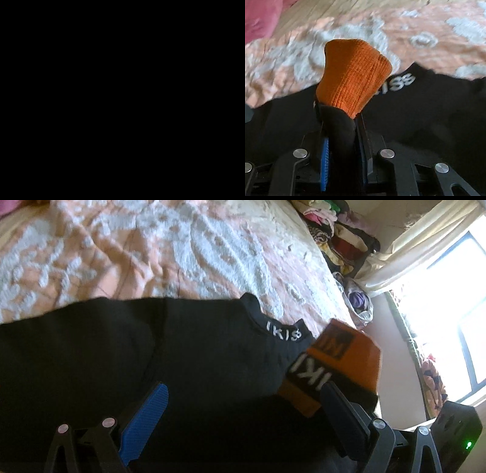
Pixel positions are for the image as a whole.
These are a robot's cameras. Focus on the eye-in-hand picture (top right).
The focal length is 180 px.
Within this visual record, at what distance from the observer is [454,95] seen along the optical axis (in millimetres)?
232

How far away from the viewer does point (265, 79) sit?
36.1 centimetres

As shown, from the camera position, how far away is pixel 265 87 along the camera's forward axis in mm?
318

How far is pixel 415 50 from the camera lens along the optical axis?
0.340 m

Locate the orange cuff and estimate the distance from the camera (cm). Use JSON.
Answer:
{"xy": [353, 78], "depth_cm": 10.4}

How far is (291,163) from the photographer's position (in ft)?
0.228

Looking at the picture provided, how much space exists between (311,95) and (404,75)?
15.0 cm

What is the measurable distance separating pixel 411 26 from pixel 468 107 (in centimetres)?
27.6

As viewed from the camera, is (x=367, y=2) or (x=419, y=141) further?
(x=367, y=2)

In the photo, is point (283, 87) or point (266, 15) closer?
point (283, 87)

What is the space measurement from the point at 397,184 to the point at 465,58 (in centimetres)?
31.0

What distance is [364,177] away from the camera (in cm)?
7.0

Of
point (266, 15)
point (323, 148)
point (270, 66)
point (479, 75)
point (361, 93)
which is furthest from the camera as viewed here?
point (266, 15)

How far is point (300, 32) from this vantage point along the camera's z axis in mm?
505

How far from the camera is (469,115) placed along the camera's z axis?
0.673 feet

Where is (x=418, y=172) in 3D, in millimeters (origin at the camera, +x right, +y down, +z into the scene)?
(25, 34, 75)

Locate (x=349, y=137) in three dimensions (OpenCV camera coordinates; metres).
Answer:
(-0.008, 0.022, 0.095)

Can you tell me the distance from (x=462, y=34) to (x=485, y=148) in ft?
0.924
